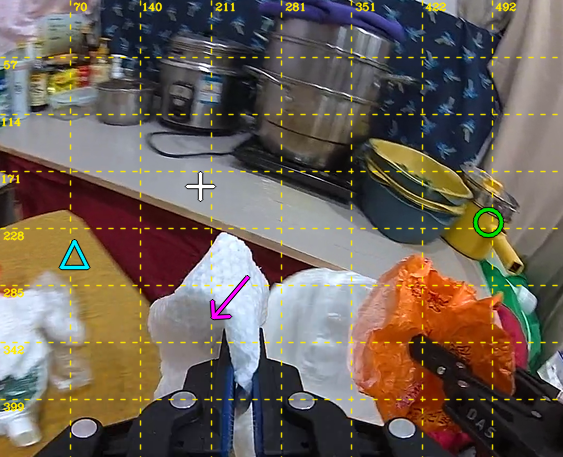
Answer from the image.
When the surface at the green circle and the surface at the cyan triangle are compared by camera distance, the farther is the surface at the green circle.
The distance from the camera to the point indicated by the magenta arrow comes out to 12 cm.
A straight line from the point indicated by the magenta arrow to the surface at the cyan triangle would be 39 cm long.
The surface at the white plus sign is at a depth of 59 cm.
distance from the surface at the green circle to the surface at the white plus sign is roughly 61 cm
